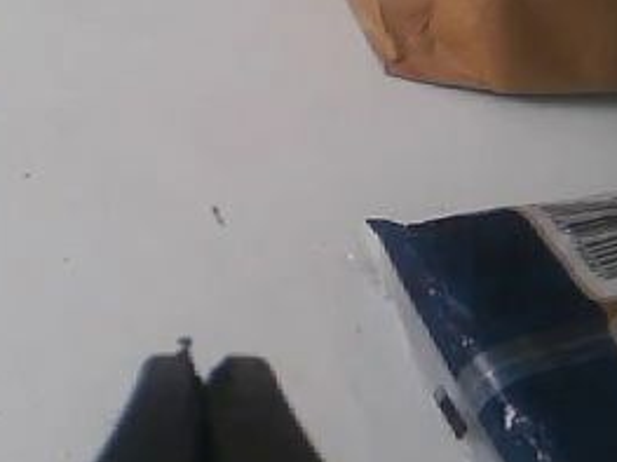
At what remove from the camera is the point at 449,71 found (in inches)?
14.76

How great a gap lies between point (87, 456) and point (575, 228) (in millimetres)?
131

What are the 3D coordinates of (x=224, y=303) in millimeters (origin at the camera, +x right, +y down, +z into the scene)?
(-22, 19, 304)

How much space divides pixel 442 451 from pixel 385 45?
0.151m

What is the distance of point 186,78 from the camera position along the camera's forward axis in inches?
14.43

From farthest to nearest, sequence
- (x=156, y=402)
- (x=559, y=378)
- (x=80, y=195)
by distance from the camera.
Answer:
(x=80, y=195), (x=559, y=378), (x=156, y=402)

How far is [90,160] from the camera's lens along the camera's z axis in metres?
0.334

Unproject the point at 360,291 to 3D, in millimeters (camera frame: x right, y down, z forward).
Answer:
(14, 16, 314)

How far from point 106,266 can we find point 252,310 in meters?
0.041

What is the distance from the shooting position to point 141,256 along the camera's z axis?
310 millimetres

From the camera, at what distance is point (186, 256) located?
12.31 inches

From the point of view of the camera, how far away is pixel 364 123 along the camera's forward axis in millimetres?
364

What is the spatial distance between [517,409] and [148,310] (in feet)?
0.309

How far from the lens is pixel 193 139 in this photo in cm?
34.7

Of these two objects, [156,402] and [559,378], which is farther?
[559,378]

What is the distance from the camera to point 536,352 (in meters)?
0.271

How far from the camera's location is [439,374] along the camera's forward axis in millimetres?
294

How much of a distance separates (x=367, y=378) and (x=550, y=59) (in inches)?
4.87

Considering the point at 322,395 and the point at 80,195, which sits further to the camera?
the point at 80,195

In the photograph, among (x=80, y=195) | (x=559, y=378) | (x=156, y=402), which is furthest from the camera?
(x=80, y=195)

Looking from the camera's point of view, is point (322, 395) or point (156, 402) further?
point (322, 395)

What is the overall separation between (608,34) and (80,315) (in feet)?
0.574

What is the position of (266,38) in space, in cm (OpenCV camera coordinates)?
(-1.4, -6.5, 38.7)
